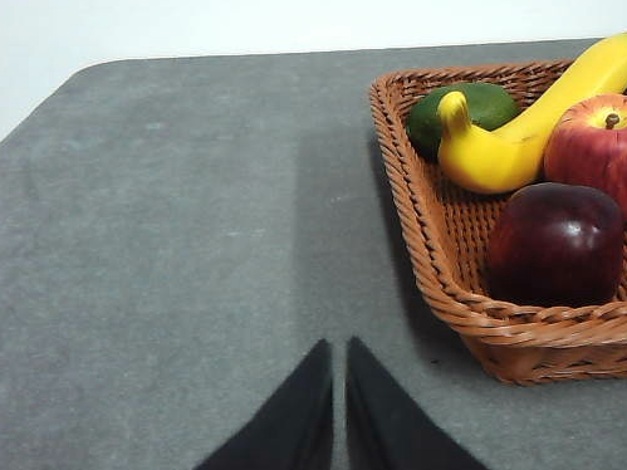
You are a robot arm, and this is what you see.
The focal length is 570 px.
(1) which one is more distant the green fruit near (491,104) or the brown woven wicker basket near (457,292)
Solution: The green fruit.
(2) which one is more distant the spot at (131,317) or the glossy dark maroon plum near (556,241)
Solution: The spot at (131,317).
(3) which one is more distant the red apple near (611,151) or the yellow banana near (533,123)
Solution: The yellow banana.
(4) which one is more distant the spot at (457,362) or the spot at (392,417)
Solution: The spot at (457,362).
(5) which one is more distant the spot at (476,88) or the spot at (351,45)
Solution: The spot at (351,45).
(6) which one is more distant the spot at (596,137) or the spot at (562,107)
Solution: The spot at (562,107).
